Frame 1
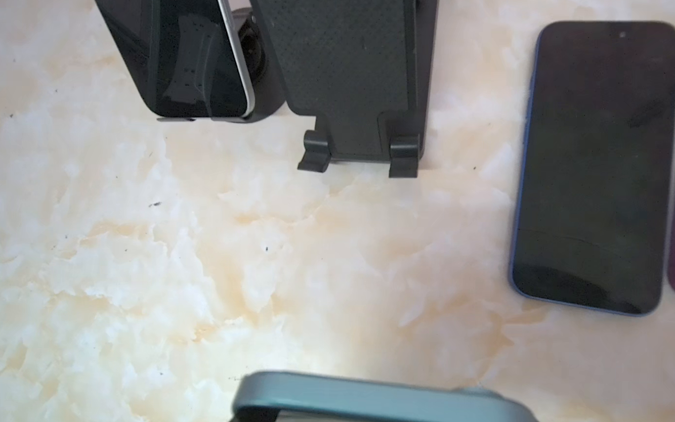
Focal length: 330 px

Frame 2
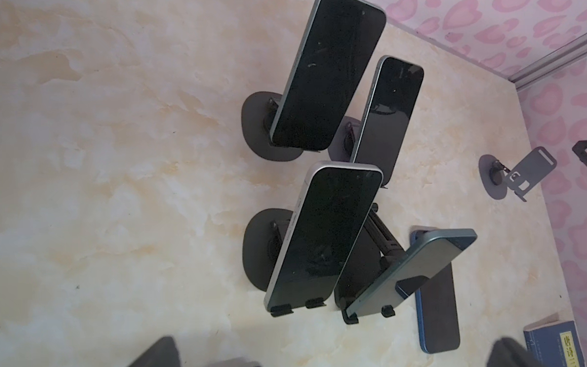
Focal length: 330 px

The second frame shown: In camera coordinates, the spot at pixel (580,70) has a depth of 65 centimetres.
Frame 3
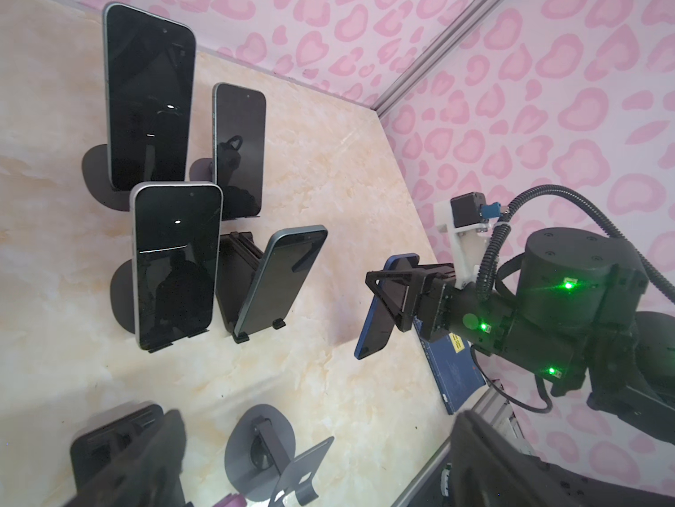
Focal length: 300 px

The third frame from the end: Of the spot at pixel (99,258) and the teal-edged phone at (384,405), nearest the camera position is the teal-edged phone at (384,405).
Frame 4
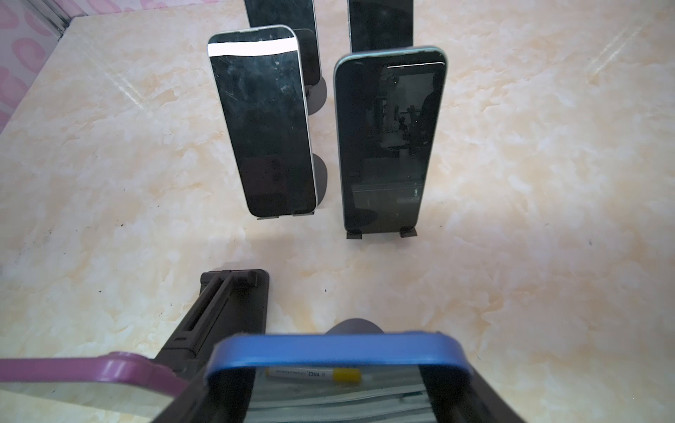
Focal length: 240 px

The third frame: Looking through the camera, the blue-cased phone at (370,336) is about 40 centimetres away.
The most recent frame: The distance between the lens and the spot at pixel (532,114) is 29 centimetres.
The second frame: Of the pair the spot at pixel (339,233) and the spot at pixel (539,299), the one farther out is the spot at pixel (539,299).
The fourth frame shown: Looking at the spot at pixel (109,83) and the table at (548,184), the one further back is the spot at pixel (109,83).
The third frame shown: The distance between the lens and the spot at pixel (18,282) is 25 centimetres.
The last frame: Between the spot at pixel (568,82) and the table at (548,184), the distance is 15 centimetres.
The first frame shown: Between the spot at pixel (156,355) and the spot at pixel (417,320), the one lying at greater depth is the spot at pixel (156,355).
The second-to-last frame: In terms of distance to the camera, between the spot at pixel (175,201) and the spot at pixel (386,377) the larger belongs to the spot at pixel (386,377).
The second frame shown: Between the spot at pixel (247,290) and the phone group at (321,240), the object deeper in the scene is the spot at pixel (247,290).
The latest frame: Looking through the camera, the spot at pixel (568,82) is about 31 centimetres away.
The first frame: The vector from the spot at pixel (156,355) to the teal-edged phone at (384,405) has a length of 21 centimetres.
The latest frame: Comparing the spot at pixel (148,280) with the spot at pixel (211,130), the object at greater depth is the spot at pixel (211,130).
